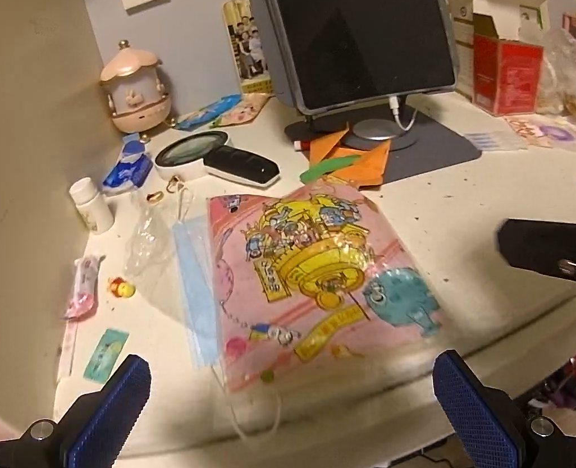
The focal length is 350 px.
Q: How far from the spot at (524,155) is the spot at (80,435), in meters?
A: Approximately 0.489 m
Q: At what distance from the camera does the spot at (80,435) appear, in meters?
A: Approximately 0.060 m
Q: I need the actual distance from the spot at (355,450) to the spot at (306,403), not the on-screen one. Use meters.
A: Approximately 0.048 m
